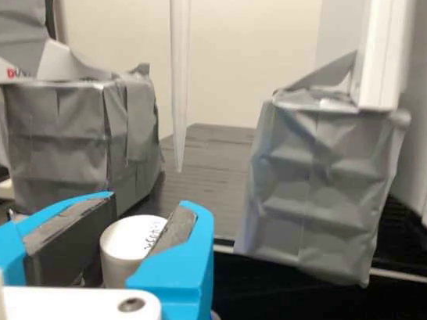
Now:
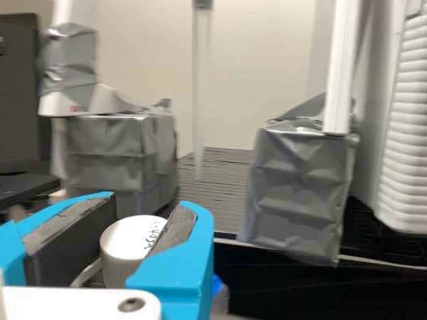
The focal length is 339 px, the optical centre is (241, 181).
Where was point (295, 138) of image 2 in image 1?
[316, 115]
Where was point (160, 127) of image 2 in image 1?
[131, 98]
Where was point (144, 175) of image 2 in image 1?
[109, 163]
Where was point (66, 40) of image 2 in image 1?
out of view
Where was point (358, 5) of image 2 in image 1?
out of view
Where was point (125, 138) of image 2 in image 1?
[83, 113]
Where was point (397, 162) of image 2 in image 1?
out of view
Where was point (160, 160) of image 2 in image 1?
[135, 143]
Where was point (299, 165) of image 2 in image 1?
[321, 154]
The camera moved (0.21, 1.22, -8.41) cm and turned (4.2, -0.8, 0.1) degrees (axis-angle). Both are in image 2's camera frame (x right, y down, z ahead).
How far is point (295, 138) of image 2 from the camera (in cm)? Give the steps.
Same point in image 1: (316, 115)
Lens distortion: small
With the camera's turn undone = (316, 115) rotated by (-4.2, 0.8, -0.1) degrees = (320, 140)
Shift in x = 320 − 295 = 25 px
Pixels from centre = 320 − 241 = 79 px
Depth = (focal length × move right − pixels from centre × move ahead) ÷ shift = (339 × 0.21 − 79 × (-8.41)) ÷ 25 = (71.19 − (-664.39)) ÷ 25 = 735.58 ÷ 25 = 29.4 cm
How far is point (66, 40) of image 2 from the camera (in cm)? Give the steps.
Same point in image 1: out of view, so can't triangulate
Estimated depth ≈ 33.1 cm
